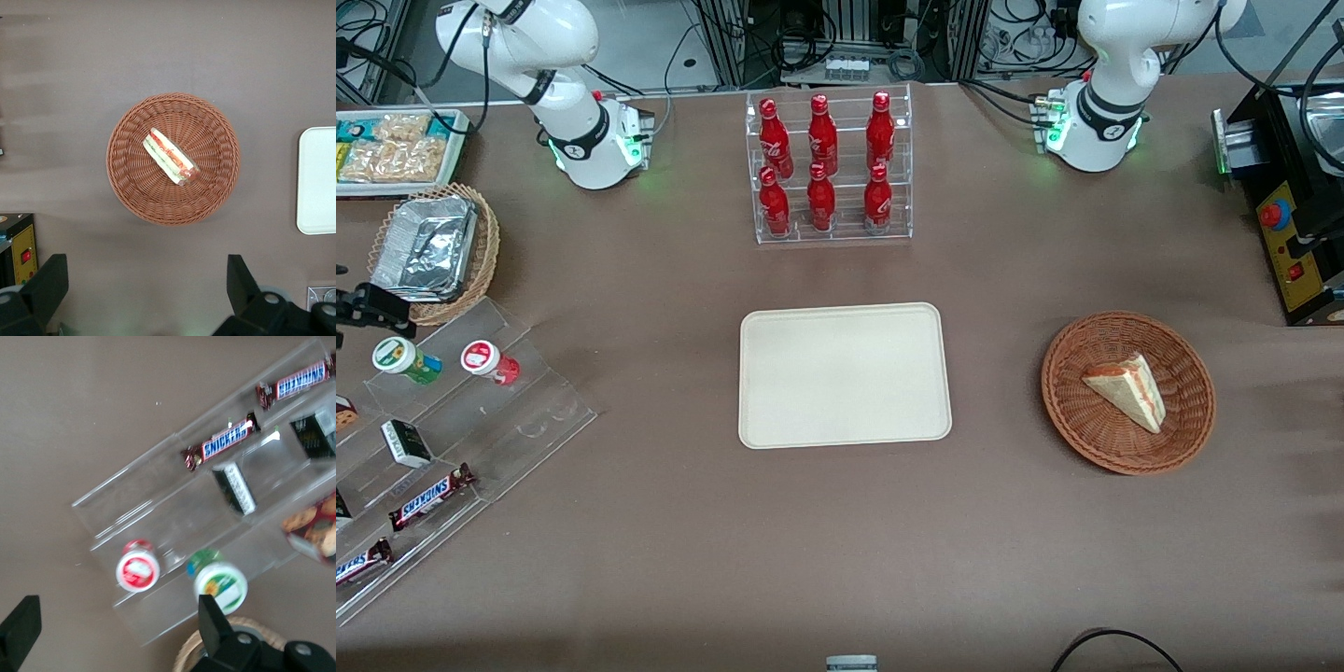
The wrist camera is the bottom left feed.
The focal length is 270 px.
1. In this picture, the green gum at (220,586) is left of the gripper or right? Return JSON.
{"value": "right"}
2. Find the left/right offset of the red bottle at (138,567) relative to the tips of the gripper. Answer in cm. Return JSON. Count right as positive.
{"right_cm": 0.9}
3. Tell me the along-axis distance from the gripper's tips to the red bottle at (138,567). Answer in cm. Return JSON.
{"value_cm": 20.0}
